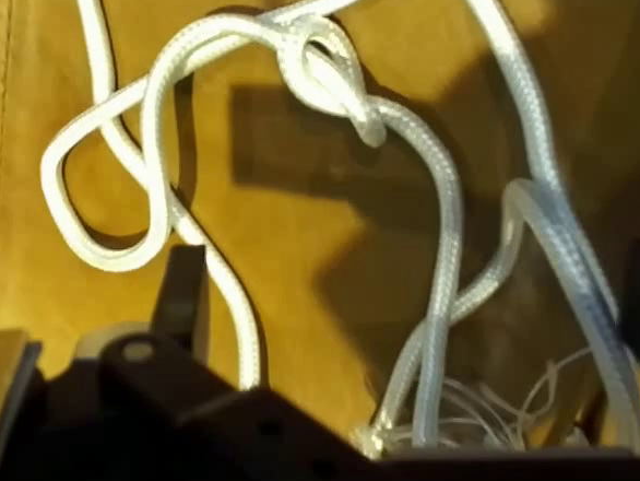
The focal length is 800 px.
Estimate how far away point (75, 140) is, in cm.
24.7
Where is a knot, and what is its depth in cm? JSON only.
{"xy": [319, 68], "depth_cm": 21.9}
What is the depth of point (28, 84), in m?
0.25
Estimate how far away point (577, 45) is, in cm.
21.0
